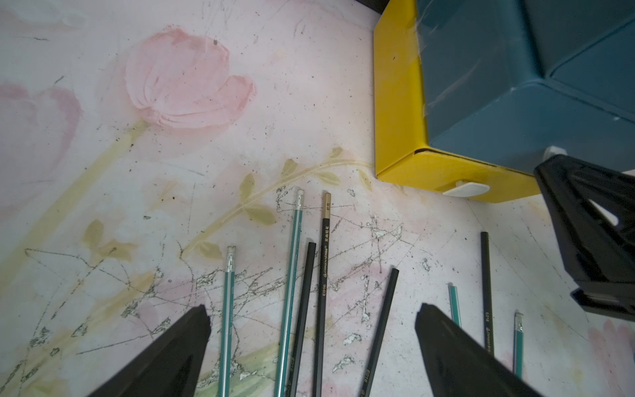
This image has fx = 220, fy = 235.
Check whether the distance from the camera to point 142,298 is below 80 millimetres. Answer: No.
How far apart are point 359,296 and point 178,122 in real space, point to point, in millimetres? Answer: Approximately 228 millimetres.
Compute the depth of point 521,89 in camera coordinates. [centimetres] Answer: About 12.2 centimetres.
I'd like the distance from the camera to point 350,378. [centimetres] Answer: I'd estimate 19.3 centimetres.
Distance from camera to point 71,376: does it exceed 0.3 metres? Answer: No.
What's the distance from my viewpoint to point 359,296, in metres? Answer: Maybe 0.215 metres.
